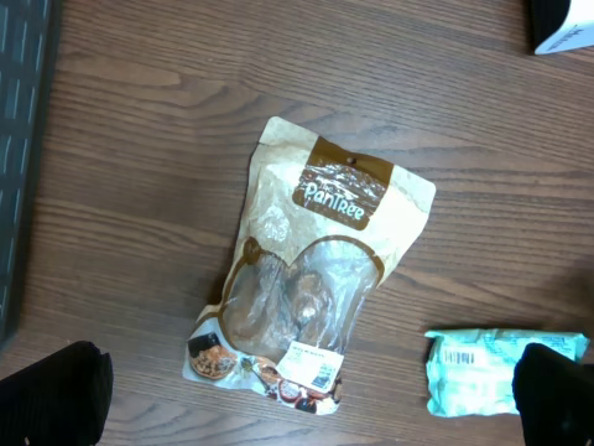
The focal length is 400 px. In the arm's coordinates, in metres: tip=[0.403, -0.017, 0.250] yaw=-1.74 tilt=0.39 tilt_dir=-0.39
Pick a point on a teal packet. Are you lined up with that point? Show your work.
Teal packet: at (474, 354)
Going straight down, the gripper lands at: (271, 243)
Gap right in the image ~ 0.178 m
Gap up in the image ~ -0.099 m
Image right, in the arm's axes = (cos(yaw), sin(yaw)) = (cos(-1.74), sin(-1.74)) = (-0.168, -0.986)
Image up, in the arm's axes = (-sin(yaw), cos(yaw)) = (0.986, -0.168)
Move = gap right * image right + gap up * image up = 0.178 * (-0.168, -0.986) + (-0.099) * (0.986, -0.168) = (-0.128, -0.159) m
Goal = tip + move = (0.403, -0.017) + (-0.128, -0.159) = (0.275, -0.176) m
Distance to move = sqrt((-0.128)**2 + (-0.159)**2) = 0.204 m
Lined up (within 0.02 m)? 0.204 >= 0.02, so no
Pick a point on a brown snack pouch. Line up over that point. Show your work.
Brown snack pouch: at (337, 205)
Going straight down, the gripper lands at: (271, 243)
Gap right in the image ~ 0.055 m
Gap up in the image ~ 0.031 m
Image right, in the arm's axes = (cos(yaw), sin(yaw)) = (cos(-1.74), sin(-1.74)) = (-0.168, -0.986)
Image up, in the arm's axes = (-sin(yaw), cos(yaw)) = (0.986, -0.168)
Move = gap right * image right + gap up * image up = 0.055 * (-0.168, -0.986) + 0.031 * (0.986, -0.168) = (0.021, -0.059) m
Goal = tip + move = (0.403, -0.017) + (0.021, -0.059) = (0.424, -0.076) m
Distance to move = sqrt(0.021**2 + (-0.059)**2) = 0.063 m
Lined up already (within 0.02 m)? 0.063 >= 0.02, so no
